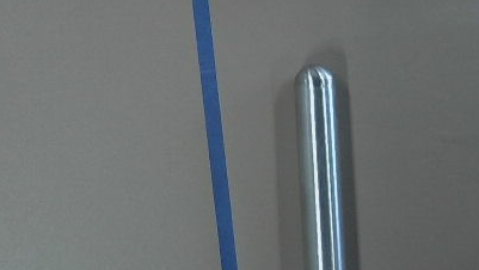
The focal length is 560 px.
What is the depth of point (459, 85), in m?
0.344
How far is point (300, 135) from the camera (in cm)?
33.8
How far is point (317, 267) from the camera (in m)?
0.338
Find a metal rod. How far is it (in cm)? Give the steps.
Location: (318, 157)
Endpoints: (303, 213), (342, 211)
Apparent size = √((342 − 303)² + (213 − 211)²) = 39 px
Real size ≈ 2.4 cm
Depth = focal length × real size ÷ apparent size = 560 × 2.4 ÷ 39 = 34.5 cm
